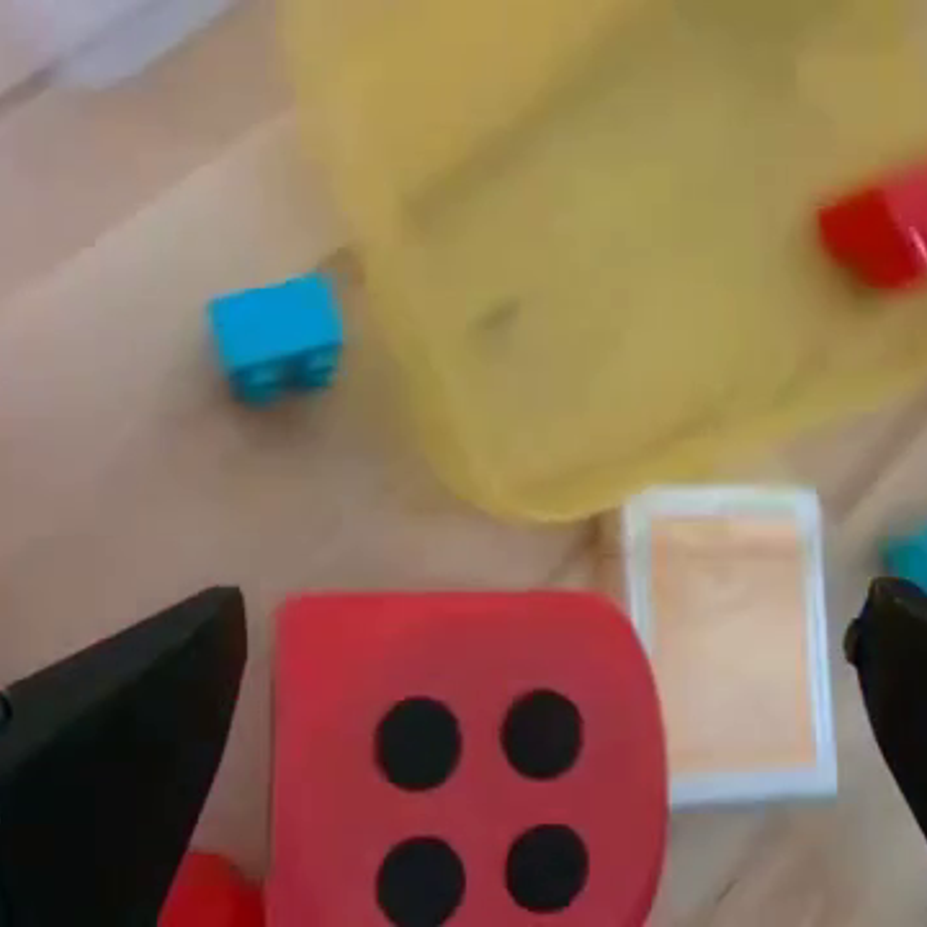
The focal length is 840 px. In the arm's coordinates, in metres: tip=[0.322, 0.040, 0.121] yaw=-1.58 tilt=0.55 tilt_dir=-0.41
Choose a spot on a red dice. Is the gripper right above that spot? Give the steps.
Red dice: pixel (469, 742)
Where the gripper would land: (460, 613)
Offset right in the image ≈ 0.001 m
Offset up in the image ≈ -0.024 m
Image right, in the arm's axes = (cos(yaw), sin(yaw)) = (cos(-1.58), sin(-1.58)) = (-0.009, -1.000)
Image up, in the arm's axes = (-sin(yaw), cos(yaw)) = (1.000, -0.009)
Move = offset right * image right + offset up * image up = 0.001 * (-0.009, -1.000) + (-0.024) * (1.000, -0.009) = (-0.024, -0.001) m
Target = tip + move = (0.322, 0.040) + (-0.024, -0.001) = (0.298, 0.039) m
Length of the move = sqrt((-0.024)^2 + (-0.001)^2) = 0.024 m
Lined up (within 0.02 m)? 0.024 >= 0.02, so no
